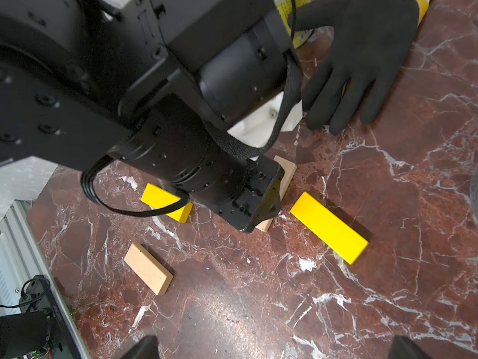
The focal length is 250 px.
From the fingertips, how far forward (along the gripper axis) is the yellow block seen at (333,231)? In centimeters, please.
Approx. 17.4 centimeters
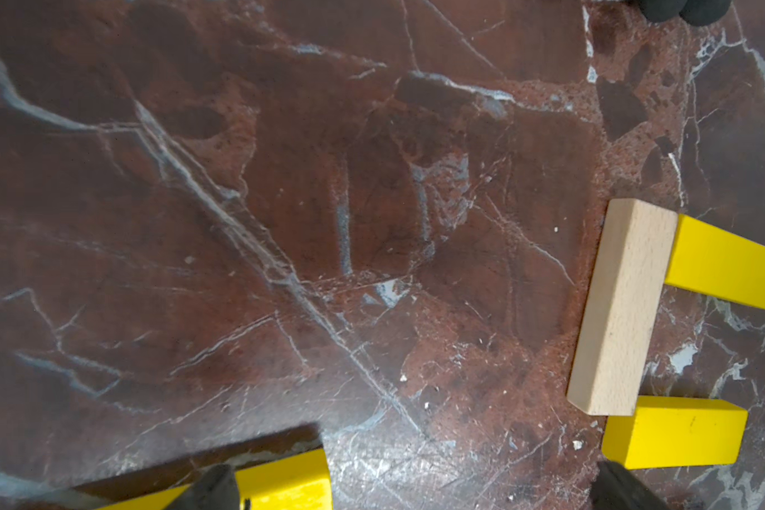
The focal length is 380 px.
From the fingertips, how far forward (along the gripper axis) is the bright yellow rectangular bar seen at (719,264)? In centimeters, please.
Approx. 10.1 centimeters
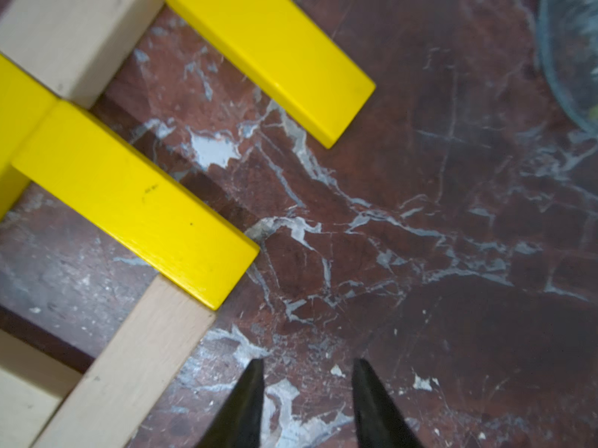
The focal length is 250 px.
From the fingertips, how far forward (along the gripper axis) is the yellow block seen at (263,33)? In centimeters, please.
Approx. 5.9 centimeters
